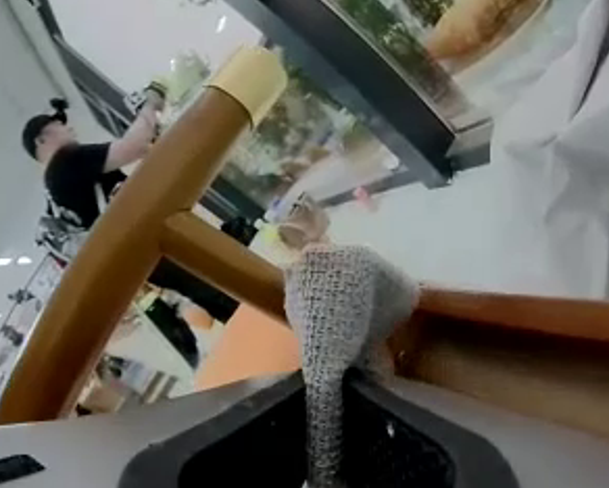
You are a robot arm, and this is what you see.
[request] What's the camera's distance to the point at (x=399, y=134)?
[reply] about 632 mm
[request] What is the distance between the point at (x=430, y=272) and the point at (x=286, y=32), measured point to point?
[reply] about 553 mm
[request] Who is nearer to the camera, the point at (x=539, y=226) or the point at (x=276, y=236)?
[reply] the point at (x=539, y=226)
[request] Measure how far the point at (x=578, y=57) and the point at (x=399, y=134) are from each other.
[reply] about 383 mm
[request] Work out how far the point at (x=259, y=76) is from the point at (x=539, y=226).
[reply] about 327 mm
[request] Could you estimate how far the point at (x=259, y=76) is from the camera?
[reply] about 121 mm
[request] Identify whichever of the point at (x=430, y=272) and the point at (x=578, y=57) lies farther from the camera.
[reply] the point at (x=430, y=272)
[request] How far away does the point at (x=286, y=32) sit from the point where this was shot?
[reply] about 548 mm
